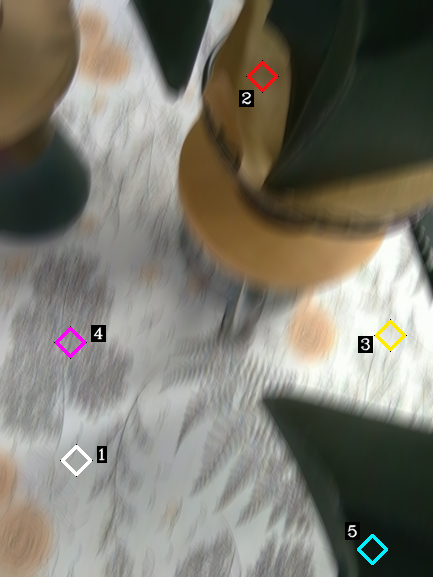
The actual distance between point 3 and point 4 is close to 24 cm.
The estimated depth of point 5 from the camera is 6 cm.
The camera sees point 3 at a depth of 31 cm.
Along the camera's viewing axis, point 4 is 27 cm out.
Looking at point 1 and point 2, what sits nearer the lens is point 2.
